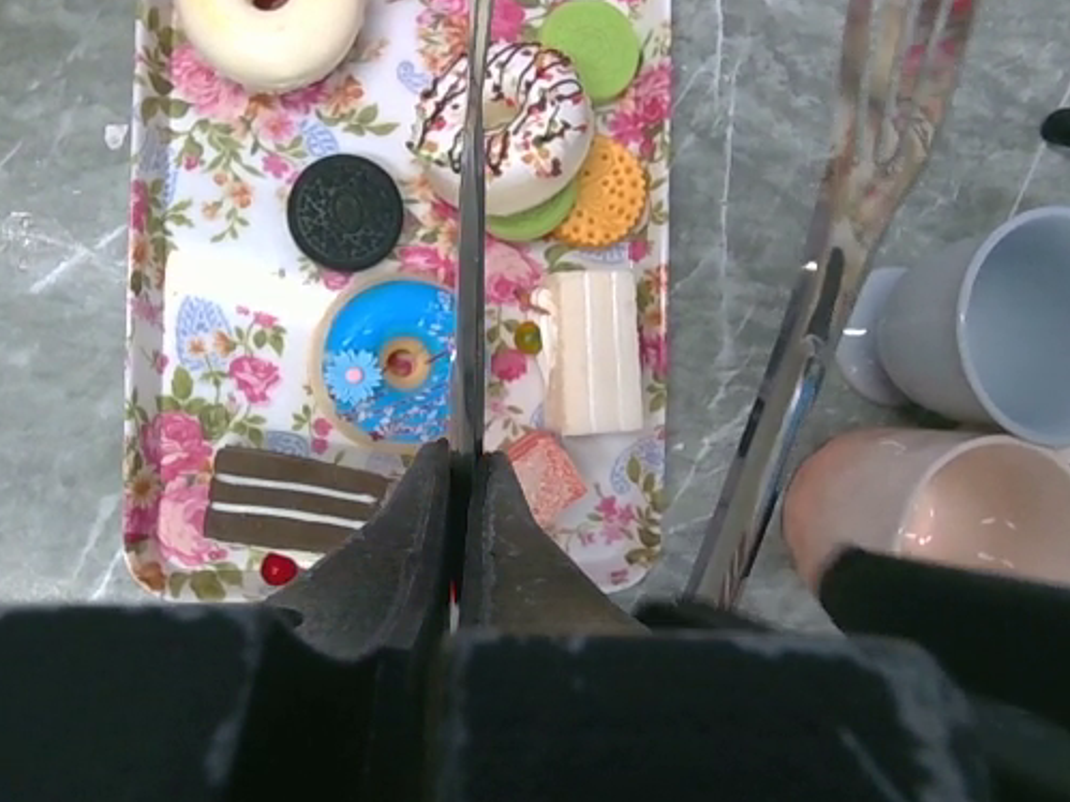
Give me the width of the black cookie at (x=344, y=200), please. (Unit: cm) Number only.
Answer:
4.4
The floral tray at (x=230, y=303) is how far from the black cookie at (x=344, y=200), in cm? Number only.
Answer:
6.1
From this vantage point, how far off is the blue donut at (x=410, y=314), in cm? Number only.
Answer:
31.4
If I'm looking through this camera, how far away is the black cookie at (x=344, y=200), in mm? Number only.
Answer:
328
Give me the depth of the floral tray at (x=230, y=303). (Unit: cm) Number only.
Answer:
33.3
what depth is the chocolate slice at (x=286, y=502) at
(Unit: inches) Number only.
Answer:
12.2
